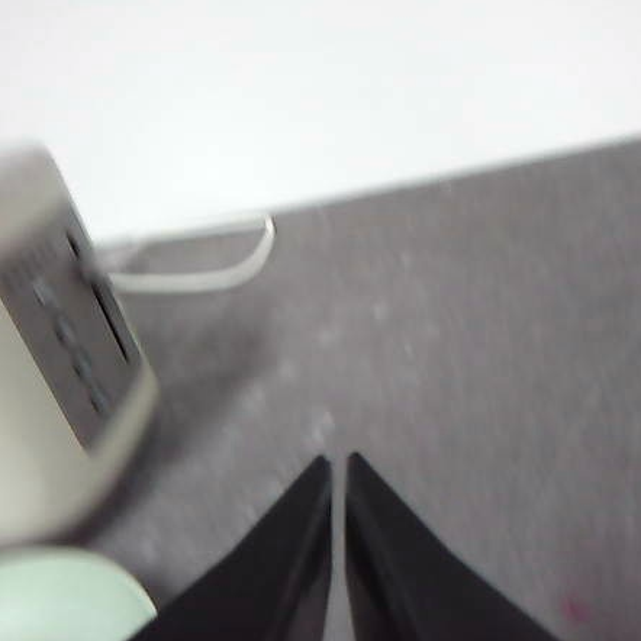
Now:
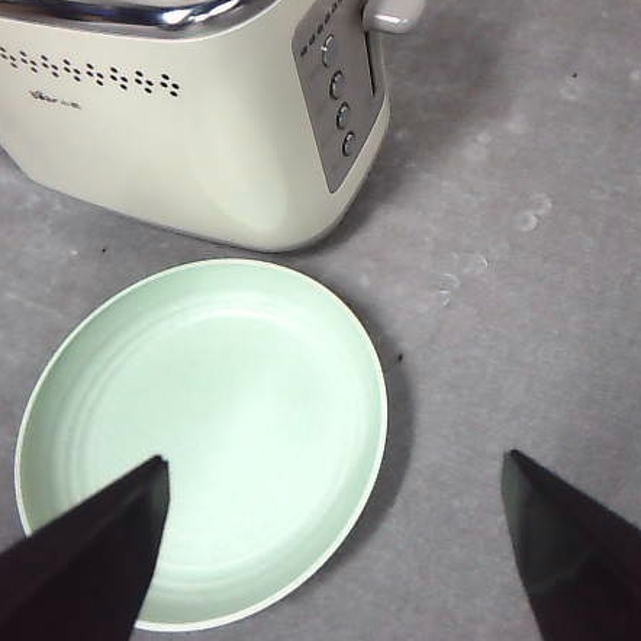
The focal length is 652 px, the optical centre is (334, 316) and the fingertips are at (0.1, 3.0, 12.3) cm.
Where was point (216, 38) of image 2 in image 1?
out of view
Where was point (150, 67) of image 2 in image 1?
out of view
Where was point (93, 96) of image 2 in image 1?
out of view
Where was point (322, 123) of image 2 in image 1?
[53, 366]
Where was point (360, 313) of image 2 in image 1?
[143, 581]
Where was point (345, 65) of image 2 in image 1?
[73, 315]
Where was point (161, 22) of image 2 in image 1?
out of view
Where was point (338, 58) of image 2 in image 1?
[60, 304]
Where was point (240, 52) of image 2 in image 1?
out of view
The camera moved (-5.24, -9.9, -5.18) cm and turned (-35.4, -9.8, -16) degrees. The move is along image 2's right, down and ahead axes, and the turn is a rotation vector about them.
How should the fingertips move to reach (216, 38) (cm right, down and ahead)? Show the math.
Match in image 1: out of view, so can't triangulate
Depth ≈ 26.3 cm
Right of the camera = (x - centre x) × depth / focal length = (216 - 334) × 26.3 / 652 = -4.8 cm
Down from the camera = (y - centre y) × depth / focal length = (38 - 316) × 26.3 / 652 = -11.2 cm
From the fingertips = (right, down, depth) - fingertips = (-4.8, -11.2, 26.3) - (0.1, 3.0, 12.3) = (-4.9, -14.2, 14.0) cm
Would closing now pinch that exact spot? no
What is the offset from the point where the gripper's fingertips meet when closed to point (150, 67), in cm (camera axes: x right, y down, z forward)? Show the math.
Match in image 1: out of view, so can't triangulate
Depth ≈ 28.1 cm
Right of the camera = (x - centre x) × depth / focal length = (150 - 334) × 28.1 / 652 = -7.9 cm
Down from the camera = (y - centre y) × depth / focal length = (67 - 316) × 28.1 / 652 = -10.7 cm
From the fingertips = (right, down, depth) - fingertips = (-7.9, -10.7, 28.1) - (0.1, 3.0, 12.3) = (-8.0, -13.7, 15.8) cm
Would closing now pinch that exact spot? no
